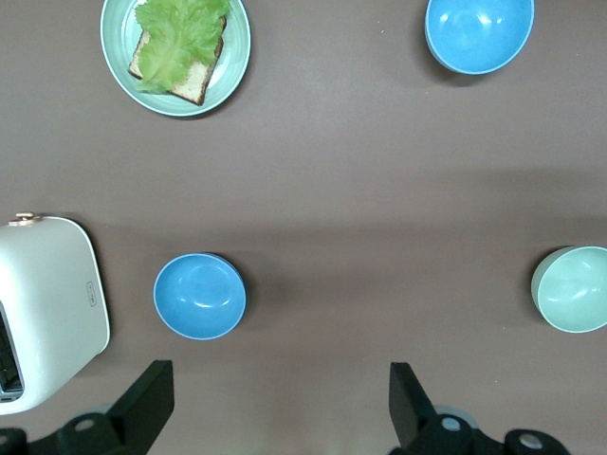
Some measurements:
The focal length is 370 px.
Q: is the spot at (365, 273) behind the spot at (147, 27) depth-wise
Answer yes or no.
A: Yes.
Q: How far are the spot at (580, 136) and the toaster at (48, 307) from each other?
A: 76.8cm.
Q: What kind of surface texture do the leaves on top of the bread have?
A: Ruffled and crinkly
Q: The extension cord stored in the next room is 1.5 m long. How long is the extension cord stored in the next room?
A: 1.5 m
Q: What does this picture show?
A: A grey-brown surface seen from above holds two blue bowls, a pale green bowl, a white toaster and a plate of bread topped with lettuce, with dark gripper parts at the bottom edge.
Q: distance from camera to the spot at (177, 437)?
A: 65.1cm.
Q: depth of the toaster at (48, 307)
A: 46.2cm.
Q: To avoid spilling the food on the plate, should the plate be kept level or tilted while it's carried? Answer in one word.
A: Level
